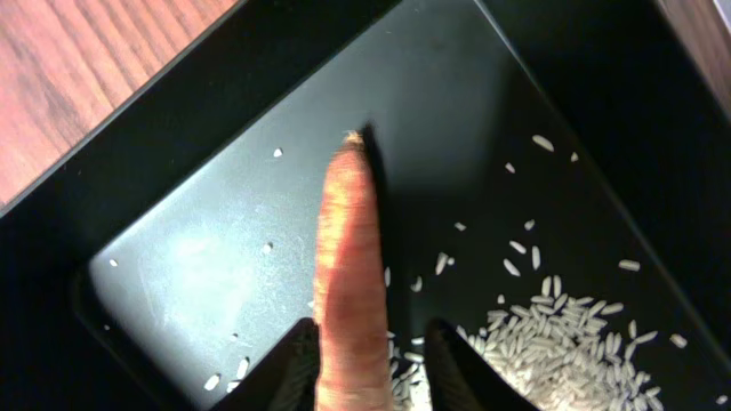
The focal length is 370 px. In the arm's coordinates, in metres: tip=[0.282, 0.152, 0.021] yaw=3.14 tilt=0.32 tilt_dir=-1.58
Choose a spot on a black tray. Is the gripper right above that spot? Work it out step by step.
Black tray: pixel (427, 85)
Going straight down, the gripper lands at: (364, 317)
Offset right in the picture ≈ 0.019 m
Offset up in the picture ≈ 0.068 m
Picture right, in the arm's axes = (cos(yaw), sin(yaw)) = (cos(3.14), sin(3.14)) = (-1.000, 0.002)
Picture up, in the arm's axes = (-sin(yaw), cos(yaw)) = (-0.002, -1.000)
Move = offset right × picture right + offset up × picture up = 0.019 × (-1.000, 0.002) + 0.068 × (-0.002, -1.000) = (-0.019, -0.068) m
New position = tip + move = (0.282, 0.152) + (-0.019, -0.068) = (0.263, 0.084) m
Distance to move = √((-0.019)² + (-0.068)²) = 0.071 m
Lined up (within 0.02 m)? 0.071 ≥ 0.02, so no
